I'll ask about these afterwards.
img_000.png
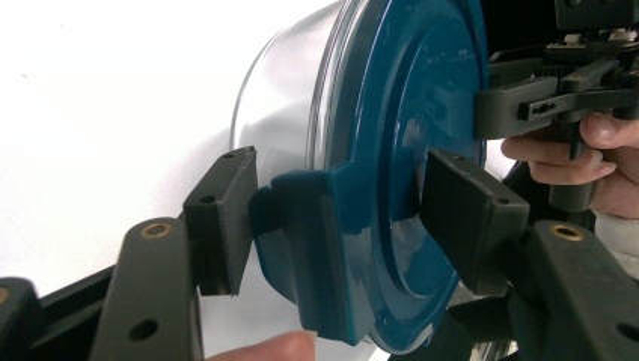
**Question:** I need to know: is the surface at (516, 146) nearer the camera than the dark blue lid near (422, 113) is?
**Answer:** no

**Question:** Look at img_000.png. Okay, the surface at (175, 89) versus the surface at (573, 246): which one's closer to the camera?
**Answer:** the surface at (573, 246)

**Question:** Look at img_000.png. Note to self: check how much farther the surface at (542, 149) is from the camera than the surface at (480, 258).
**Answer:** 126 millimeters

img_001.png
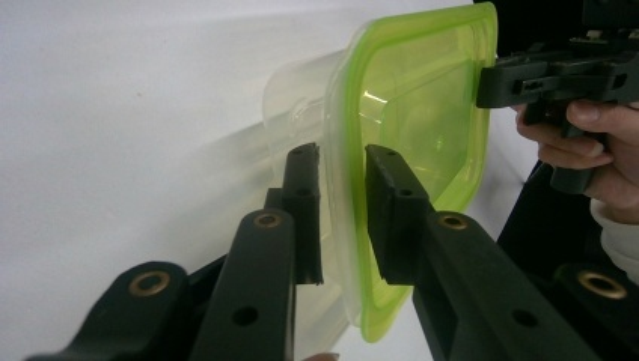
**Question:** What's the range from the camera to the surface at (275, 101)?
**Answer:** 168 millimeters

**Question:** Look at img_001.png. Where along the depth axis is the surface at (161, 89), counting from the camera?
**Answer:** 133 millimeters

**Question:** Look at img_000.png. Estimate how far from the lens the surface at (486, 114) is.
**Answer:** 153 millimeters

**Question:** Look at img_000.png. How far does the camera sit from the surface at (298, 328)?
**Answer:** 162 millimeters

